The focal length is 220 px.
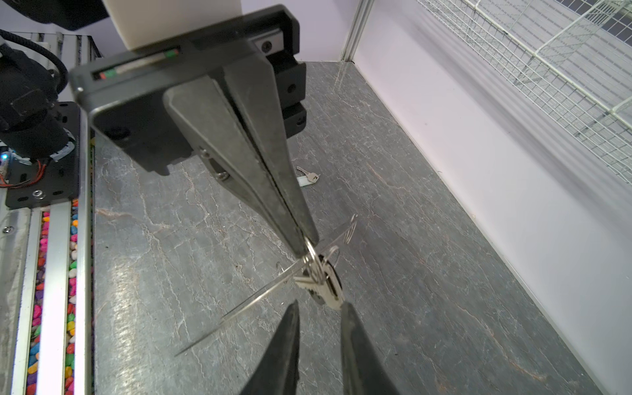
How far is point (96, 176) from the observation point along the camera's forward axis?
0.357 meters

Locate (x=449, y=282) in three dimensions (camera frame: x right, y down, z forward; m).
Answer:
(0.254, 0.169, 0.433)

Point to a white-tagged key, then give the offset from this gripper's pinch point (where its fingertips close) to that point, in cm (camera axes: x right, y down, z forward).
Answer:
[310,177], offset (-1.7, -7.5, 37.8)

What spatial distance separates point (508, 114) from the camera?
476 millimetres

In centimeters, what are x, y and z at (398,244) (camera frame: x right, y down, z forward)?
(15.8, 10.3, 44.6)

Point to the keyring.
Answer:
(315, 265)

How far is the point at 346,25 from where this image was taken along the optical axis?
0.747 meters

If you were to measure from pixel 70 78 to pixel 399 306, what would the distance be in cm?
44.0

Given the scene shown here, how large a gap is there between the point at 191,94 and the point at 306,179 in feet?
1.246

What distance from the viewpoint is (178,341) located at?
28.0 centimetres

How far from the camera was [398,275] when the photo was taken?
16.16 inches

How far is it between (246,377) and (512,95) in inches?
26.33

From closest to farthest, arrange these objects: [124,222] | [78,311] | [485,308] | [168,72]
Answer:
[168,72]
[78,311]
[124,222]
[485,308]

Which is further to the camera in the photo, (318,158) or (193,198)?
(318,158)

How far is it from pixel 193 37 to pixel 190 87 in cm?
2.8

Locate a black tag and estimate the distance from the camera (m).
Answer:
[335, 279], 0.100 m

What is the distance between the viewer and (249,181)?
0.296 feet

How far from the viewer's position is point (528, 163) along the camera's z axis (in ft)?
1.514

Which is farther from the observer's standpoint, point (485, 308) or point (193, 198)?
point (485, 308)

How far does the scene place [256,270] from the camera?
0.348 m
